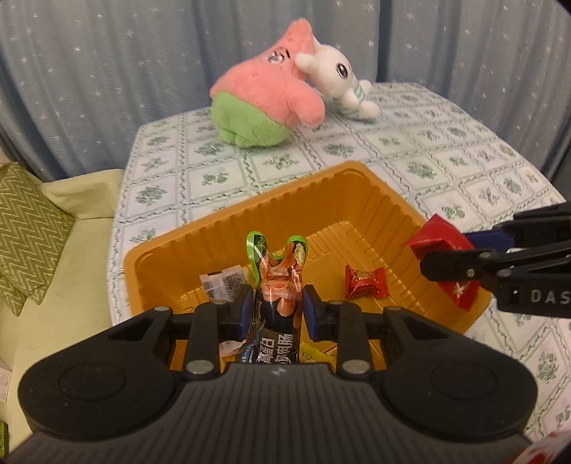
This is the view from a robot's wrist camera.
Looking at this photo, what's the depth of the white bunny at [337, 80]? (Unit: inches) 15.3 in or so.
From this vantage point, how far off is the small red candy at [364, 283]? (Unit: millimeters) The camera is 243 mm from the small red candy at [364, 283].
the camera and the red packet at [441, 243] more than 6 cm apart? yes
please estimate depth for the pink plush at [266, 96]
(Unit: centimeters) The depth is 34.9 cm.
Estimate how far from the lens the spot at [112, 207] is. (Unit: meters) Approximately 0.790 m.
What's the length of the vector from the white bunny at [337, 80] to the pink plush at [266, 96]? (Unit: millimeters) roughly 136 mm
